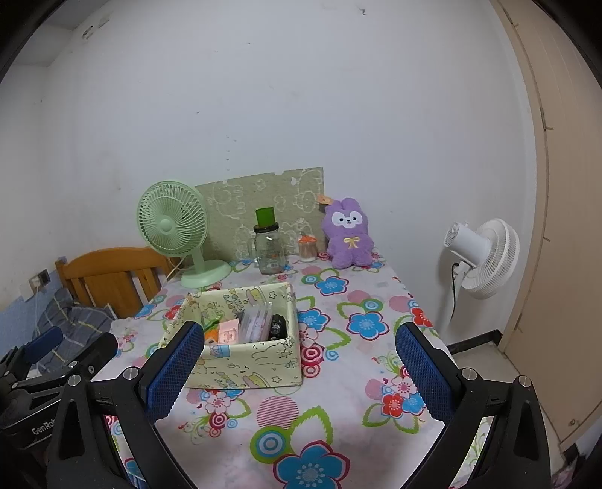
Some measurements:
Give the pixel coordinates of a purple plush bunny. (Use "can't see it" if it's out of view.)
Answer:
<349, 234>
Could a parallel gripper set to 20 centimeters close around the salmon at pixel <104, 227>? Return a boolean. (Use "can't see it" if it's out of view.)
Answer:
can't see it
